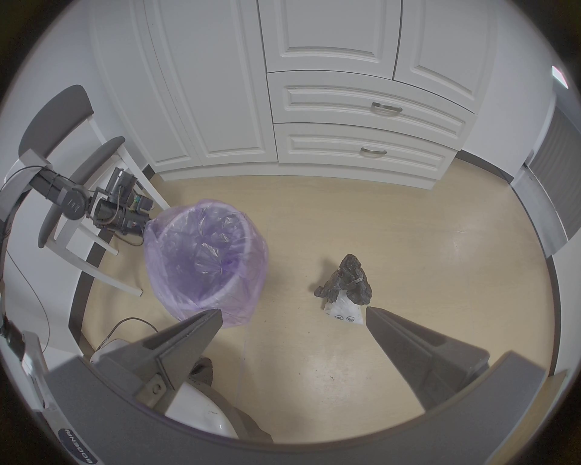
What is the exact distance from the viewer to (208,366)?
306 millimetres

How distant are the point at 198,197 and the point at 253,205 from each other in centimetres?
31.4

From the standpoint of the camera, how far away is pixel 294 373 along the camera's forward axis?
331 mm

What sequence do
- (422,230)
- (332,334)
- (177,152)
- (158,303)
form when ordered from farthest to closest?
(177,152), (422,230), (158,303), (332,334)

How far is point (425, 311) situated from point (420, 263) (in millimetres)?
169

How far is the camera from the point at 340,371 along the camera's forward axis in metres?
0.32

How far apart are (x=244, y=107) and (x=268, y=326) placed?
72.8cm

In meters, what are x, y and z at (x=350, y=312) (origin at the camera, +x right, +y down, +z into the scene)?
(0.153, 0.199, 0.357)

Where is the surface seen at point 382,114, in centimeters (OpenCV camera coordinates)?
(31.7, -40.8, 41.3)

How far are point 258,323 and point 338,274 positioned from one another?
0.26 meters

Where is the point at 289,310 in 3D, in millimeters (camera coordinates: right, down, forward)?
(-3, 222, 423)

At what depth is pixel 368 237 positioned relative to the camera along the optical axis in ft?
1.74

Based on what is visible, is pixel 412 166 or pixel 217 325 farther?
pixel 412 166

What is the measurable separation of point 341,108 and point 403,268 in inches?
22.89

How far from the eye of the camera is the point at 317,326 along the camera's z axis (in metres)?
0.40

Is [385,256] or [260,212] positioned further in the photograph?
[260,212]

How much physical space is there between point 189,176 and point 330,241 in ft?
2.81

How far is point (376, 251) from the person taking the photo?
0.50 meters

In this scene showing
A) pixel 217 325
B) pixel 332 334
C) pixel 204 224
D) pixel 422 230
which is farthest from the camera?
pixel 422 230

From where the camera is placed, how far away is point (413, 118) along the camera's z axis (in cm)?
39.0

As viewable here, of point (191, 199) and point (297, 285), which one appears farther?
point (191, 199)

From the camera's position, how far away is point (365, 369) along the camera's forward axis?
317 mm

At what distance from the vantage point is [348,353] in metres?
0.35
